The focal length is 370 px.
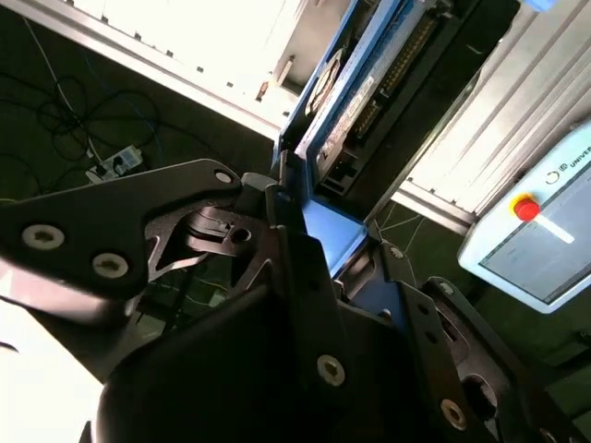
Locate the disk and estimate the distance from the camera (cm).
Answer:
(362,88), 12.6 cm

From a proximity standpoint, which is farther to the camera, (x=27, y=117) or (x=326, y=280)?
(x=27, y=117)

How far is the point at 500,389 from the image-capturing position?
0.313 ft

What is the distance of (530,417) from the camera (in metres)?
0.085

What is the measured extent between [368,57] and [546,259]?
0.560 meters

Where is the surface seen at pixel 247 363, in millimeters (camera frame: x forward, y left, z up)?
(68, 9, -27)

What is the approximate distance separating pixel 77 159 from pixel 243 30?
48.62 inches

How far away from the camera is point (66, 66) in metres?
1.241

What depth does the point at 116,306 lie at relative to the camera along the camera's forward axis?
0.064 m

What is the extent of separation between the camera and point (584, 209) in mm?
503

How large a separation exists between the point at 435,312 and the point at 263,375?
0.055m

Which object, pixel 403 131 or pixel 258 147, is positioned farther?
pixel 258 147

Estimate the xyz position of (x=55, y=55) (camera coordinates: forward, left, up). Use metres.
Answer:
(1.225, 0.808, 0.556)

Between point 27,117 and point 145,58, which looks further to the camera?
point 27,117

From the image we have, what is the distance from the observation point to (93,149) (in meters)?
1.378

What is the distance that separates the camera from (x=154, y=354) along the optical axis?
61 millimetres

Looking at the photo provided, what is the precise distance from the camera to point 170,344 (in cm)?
6.4

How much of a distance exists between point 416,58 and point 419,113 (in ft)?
0.054
